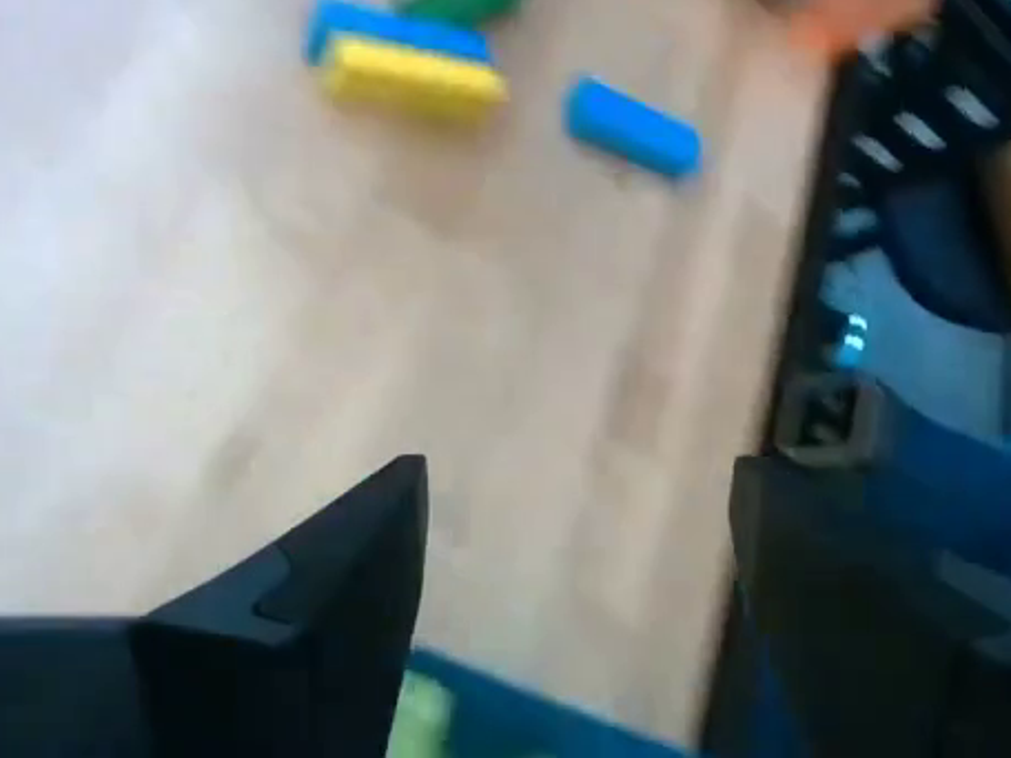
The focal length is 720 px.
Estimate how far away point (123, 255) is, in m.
0.246
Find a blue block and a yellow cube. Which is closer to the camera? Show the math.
Blue block: pixel (615, 123), depth ≈ 35.5 cm
Yellow cube: pixel (437, 85), depth ≈ 29.9 cm
Compare the depths: 29.9 < 35.5
Answer: yellow cube
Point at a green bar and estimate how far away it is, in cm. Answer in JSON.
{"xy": [464, 5], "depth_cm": 32.6}
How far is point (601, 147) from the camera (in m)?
0.367
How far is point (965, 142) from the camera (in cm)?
64.7
